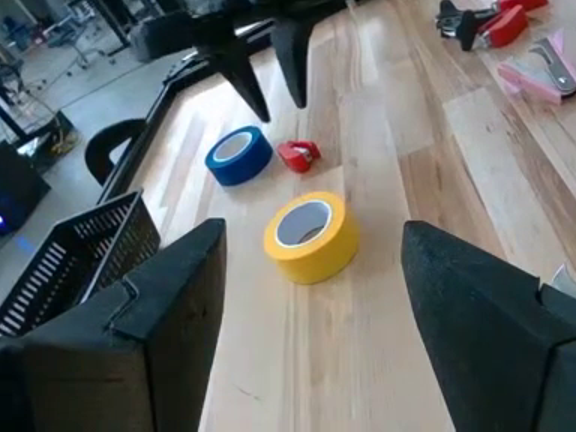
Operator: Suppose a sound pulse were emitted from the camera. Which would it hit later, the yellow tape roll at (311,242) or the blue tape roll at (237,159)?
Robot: the blue tape roll
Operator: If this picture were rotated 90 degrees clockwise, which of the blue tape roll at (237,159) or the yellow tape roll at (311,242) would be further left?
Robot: the yellow tape roll
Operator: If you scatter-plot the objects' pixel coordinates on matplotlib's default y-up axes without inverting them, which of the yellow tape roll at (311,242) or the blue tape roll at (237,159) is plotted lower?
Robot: the blue tape roll
